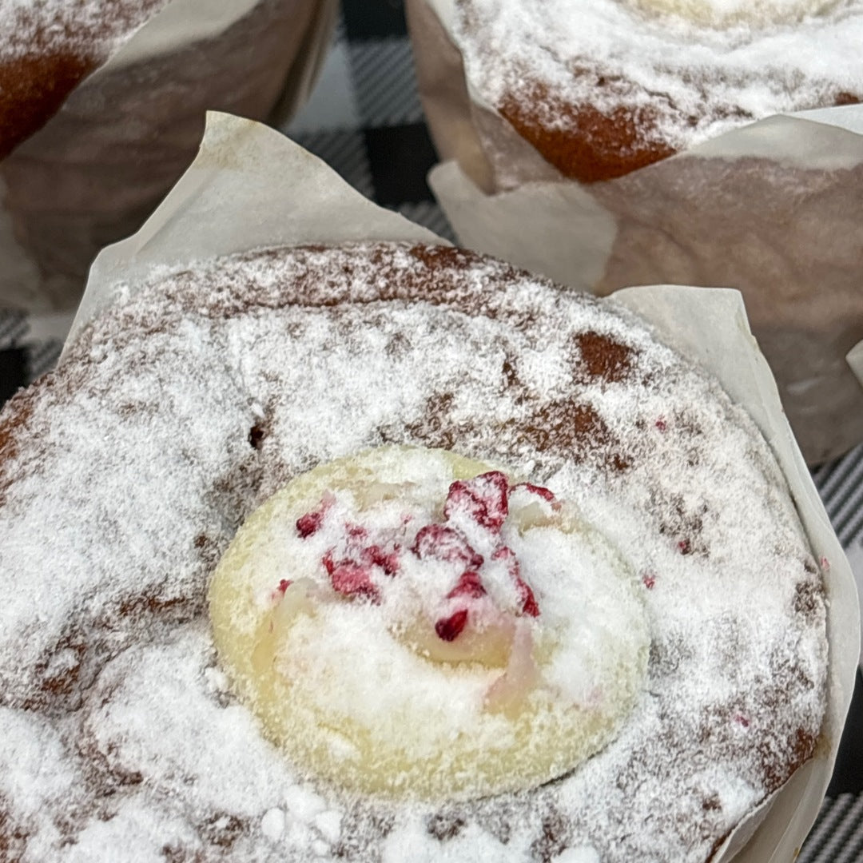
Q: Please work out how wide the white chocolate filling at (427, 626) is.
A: 41 mm, roughly.
